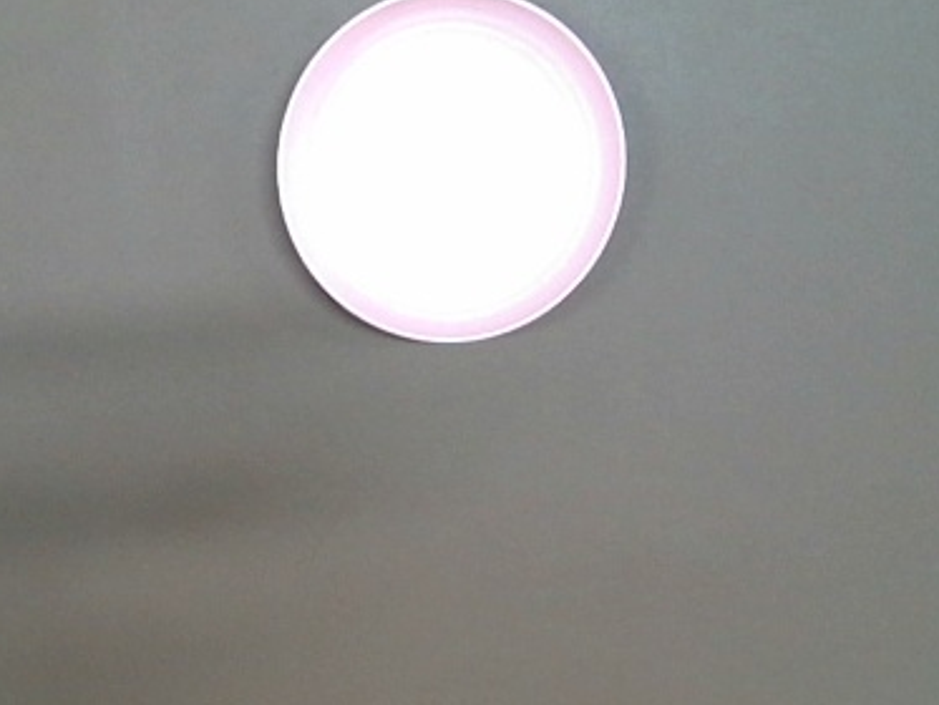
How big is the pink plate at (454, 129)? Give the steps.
Real size ≈ 19.8 cm
Edge pixels: (326, 288), (577, 37)
Size in pixels = √((577 − 326)² + (288 − 37)²) = 355 px
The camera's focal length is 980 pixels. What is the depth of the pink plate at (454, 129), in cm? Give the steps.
Distance from the camera = focal length × real size ÷ size in pixels = 980 × 19.8 ÷ 355 = 54.7 cm
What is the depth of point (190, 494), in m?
0.618
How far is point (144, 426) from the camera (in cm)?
60.8
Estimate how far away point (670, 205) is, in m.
0.579
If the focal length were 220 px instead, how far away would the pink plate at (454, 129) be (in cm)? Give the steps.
Distance from the camera = focal length × real size ÷ size in pixels = 220 × 19.8 ÷ 355 = 12.3 cm
